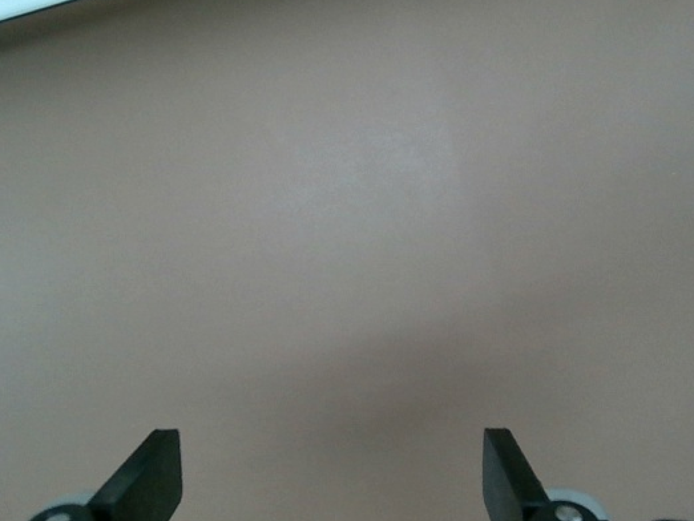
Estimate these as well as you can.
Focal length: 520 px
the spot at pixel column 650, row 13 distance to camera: 53.3 centimetres.
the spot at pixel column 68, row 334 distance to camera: 59.1 centimetres.
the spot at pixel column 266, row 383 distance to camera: 57.7 centimetres.
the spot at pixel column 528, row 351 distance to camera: 55.5 centimetres.
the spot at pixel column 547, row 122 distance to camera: 54.5 centimetres.
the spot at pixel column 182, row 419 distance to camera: 58.6 centimetres.
